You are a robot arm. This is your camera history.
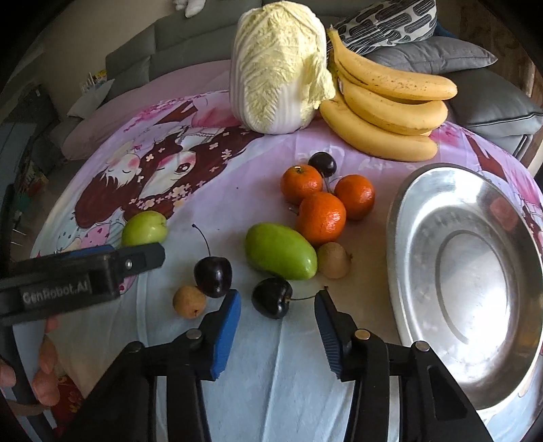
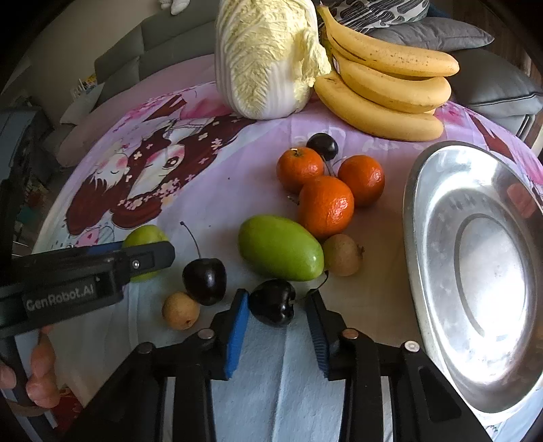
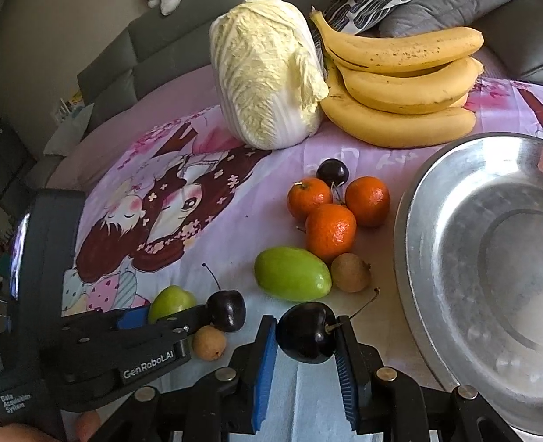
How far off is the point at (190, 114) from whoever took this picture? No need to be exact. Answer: ~0.56 meters
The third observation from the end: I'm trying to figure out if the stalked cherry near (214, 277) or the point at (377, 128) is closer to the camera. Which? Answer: The stalked cherry near (214, 277)
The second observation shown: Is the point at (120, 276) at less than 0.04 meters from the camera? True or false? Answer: False
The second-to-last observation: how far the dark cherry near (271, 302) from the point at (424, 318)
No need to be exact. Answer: ~0.08 meters
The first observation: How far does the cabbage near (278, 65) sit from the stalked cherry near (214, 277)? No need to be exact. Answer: ~0.20 meters
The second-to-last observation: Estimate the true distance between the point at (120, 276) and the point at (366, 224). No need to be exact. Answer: ~0.15 meters
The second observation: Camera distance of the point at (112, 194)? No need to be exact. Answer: ~0.21 meters
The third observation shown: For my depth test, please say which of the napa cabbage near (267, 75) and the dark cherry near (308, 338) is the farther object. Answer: The napa cabbage
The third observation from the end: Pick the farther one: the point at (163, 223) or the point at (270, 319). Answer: The point at (163, 223)
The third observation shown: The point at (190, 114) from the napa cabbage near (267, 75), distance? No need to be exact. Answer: ~0.41 meters
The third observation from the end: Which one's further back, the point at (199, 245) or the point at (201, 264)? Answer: The point at (199, 245)
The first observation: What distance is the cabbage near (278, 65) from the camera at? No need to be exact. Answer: ~0.15 meters
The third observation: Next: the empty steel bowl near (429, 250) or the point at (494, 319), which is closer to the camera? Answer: The point at (494, 319)
